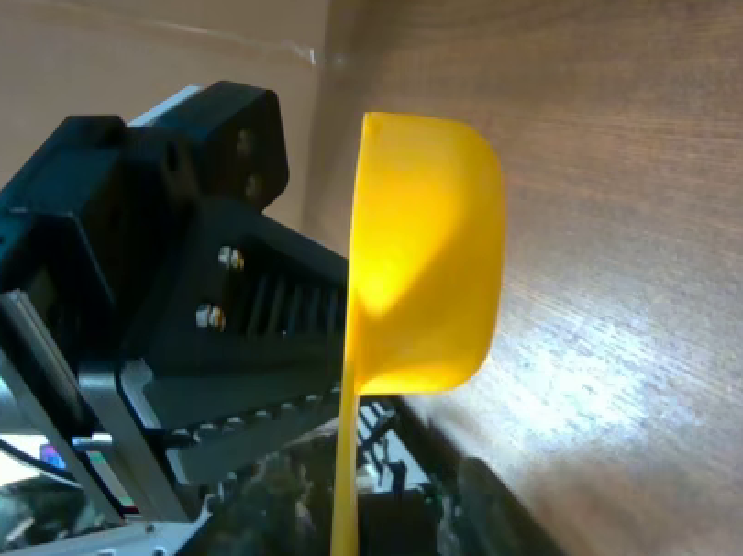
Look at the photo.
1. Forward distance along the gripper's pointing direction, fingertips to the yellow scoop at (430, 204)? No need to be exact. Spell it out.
Four centimetres
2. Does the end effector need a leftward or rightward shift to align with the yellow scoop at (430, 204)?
Right
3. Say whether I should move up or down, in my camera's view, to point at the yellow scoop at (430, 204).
Up
